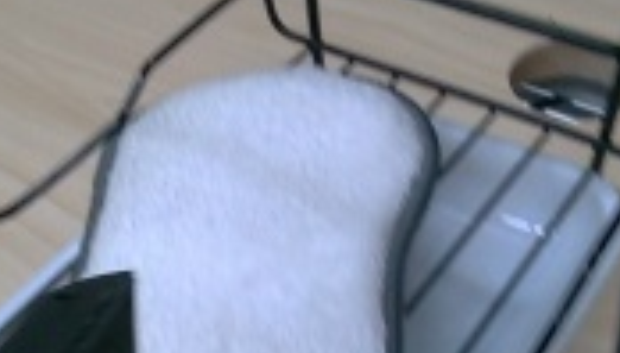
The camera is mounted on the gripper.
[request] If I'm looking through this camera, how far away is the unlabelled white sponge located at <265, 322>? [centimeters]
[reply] around 16.7cm
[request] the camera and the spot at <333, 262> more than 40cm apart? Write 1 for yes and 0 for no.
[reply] 0
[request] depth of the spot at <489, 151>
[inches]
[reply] around 9.6in
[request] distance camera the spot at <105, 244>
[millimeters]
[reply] around 190mm
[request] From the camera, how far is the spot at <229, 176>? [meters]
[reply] around 0.197m
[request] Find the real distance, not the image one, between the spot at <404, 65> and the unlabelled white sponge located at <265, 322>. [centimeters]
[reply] around 17.0cm
